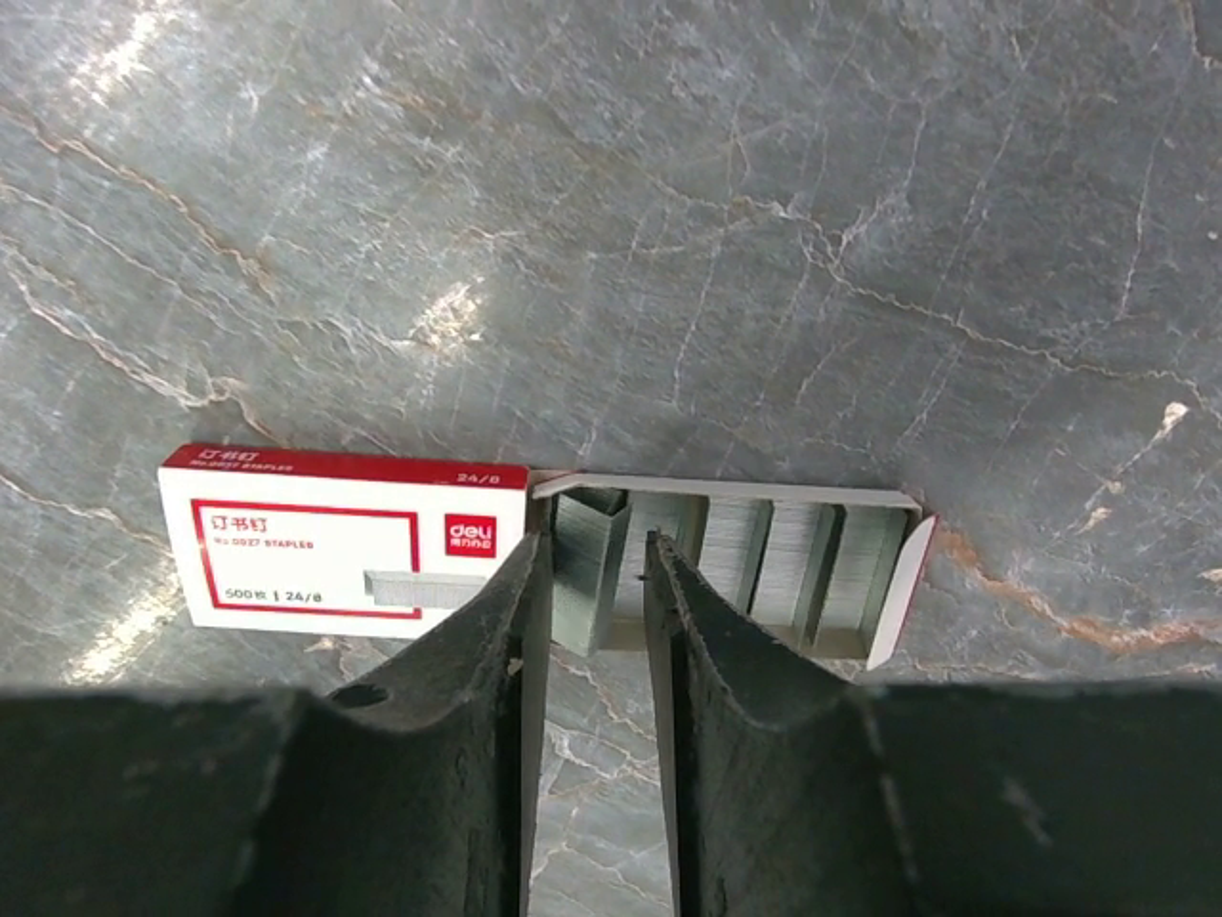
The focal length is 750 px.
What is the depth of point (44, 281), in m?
0.131
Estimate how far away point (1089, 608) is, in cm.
17.1
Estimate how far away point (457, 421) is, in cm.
14.6
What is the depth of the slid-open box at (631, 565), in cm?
15.5
